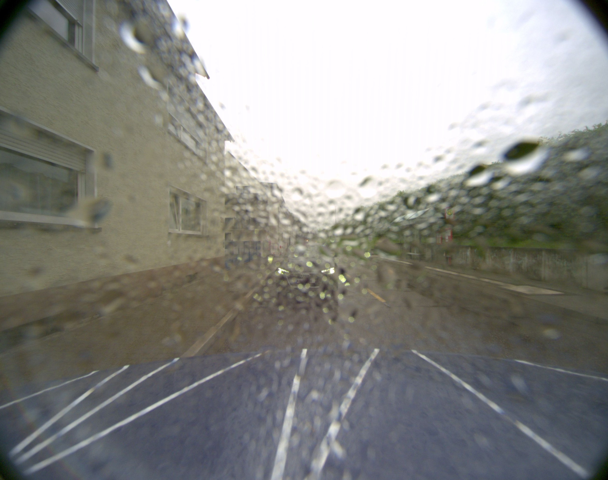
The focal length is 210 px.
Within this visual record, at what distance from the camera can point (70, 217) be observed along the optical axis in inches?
144

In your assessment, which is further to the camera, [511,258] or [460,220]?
[460,220]

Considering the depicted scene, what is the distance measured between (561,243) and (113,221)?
14.3 metres

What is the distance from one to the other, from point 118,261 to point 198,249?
11.1 feet

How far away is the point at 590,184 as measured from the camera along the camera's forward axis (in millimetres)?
6879

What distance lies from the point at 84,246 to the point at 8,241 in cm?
97

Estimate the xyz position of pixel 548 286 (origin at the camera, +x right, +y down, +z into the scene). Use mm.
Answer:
(7465, 1361, 6540)

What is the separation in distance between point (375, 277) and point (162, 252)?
7.96 metres

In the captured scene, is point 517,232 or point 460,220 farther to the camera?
point 460,220

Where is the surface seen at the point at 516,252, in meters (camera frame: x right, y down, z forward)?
(7.52, 0.37, 7.59)

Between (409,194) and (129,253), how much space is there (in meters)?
20.3

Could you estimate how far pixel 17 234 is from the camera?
9.62 ft

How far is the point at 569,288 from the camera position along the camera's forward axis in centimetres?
605

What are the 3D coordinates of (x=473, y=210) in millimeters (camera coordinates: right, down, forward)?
(9664, -1850, 12271)

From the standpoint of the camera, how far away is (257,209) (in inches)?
1044

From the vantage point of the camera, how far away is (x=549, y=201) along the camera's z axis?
8283 mm

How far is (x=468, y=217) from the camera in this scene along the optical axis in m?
12.7

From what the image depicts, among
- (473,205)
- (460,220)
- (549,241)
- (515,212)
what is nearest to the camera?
(549,241)

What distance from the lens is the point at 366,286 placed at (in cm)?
745

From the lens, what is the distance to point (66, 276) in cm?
334

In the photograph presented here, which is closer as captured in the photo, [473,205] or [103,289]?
[103,289]

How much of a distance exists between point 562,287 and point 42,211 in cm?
1217

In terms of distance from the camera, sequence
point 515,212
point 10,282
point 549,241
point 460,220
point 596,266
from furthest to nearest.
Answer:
point 460,220 > point 515,212 > point 549,241 > point 596,266 > point 10,282
